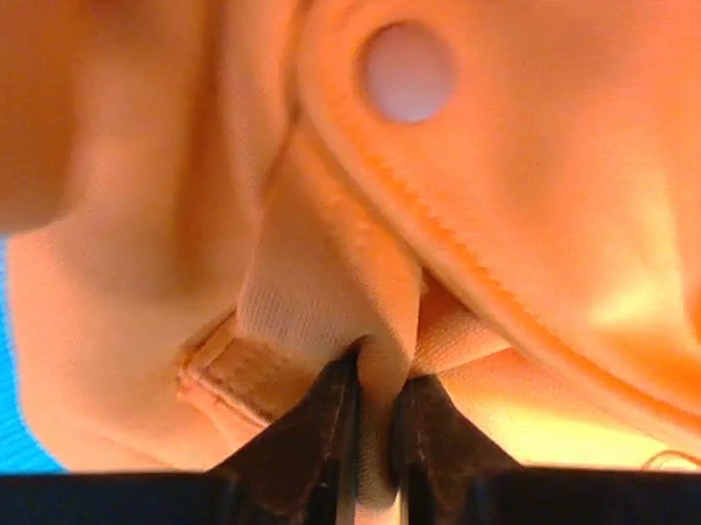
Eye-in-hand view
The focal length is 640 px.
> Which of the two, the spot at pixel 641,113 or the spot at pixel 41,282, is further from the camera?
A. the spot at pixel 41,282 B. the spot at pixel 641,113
A.
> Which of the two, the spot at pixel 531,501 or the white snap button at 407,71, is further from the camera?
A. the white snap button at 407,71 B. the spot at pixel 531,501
A.
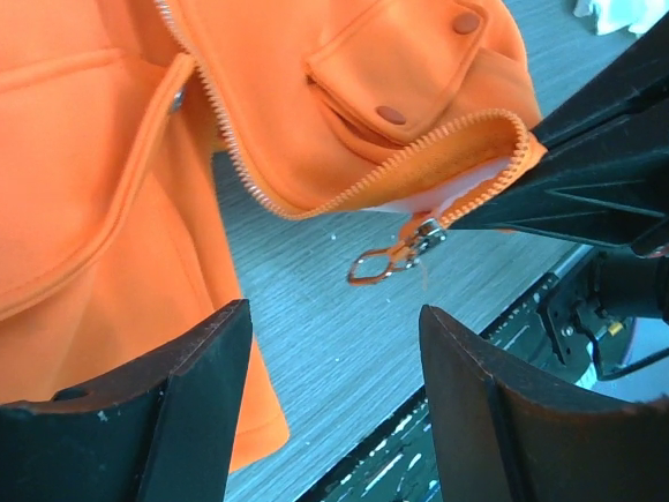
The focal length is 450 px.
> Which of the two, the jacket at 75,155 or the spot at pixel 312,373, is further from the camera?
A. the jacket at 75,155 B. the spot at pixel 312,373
B.
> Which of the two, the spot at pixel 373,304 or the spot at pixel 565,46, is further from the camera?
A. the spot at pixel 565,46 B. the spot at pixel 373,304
A.
